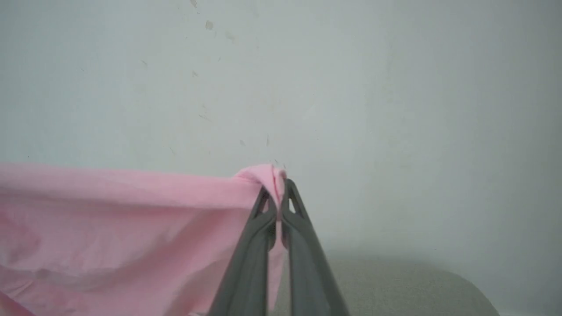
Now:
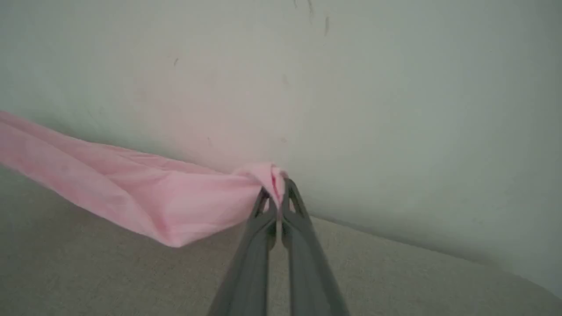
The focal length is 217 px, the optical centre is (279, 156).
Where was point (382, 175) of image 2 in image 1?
[342, 225]
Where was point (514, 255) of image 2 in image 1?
[450, 265]
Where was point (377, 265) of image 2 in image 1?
[346, 275]
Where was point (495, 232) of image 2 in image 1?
[424, 249]
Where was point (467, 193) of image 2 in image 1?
[389, 227]
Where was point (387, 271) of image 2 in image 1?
[351, 277]
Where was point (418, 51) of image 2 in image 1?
[328, 169]
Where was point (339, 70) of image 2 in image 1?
[301, 180]
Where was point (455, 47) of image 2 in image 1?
[341, 166]
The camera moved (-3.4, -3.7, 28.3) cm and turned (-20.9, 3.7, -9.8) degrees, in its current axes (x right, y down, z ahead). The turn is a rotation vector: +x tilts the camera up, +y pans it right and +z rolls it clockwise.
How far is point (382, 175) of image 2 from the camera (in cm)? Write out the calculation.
Match in image 1: (342, 225)
Lens distortion: small
With the camera's turn undone = (342, 225) rotated by (20.9, -3.7, 9.8) degrees = (319, 151)
Disparity in x = 319 − 382 = -63 px
Pixels from centre = 319 − 279 = 40 px
Depth = (focal length × move right − pixels from centre × move ahead) ÷ disparity = (217 × (-3.4) − 40 × 28.3) ÷ (-63) = (-737.8 − 1132) ÷ (-63) = -1869.8 ÷ (-63) = 29.7 cm
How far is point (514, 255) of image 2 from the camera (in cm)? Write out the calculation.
Match in image 1: (450, 265)
Lens distortion: too large to triangulate
Estimated depth ≈ 33.0 cm
